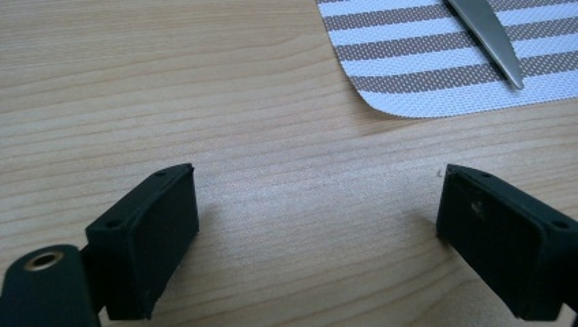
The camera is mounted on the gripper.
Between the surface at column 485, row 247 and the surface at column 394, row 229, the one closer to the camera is the surface at column 485, row 247.
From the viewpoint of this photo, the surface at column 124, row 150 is 4.6 inches away.
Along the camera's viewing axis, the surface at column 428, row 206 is 4.2 inches out.
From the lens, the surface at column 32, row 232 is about 4.0 inches away.
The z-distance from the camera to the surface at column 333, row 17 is 6.0 inches.
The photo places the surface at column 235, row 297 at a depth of 3.6 inches.
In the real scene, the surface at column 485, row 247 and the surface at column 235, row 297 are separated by 2.8 inches, point to point.
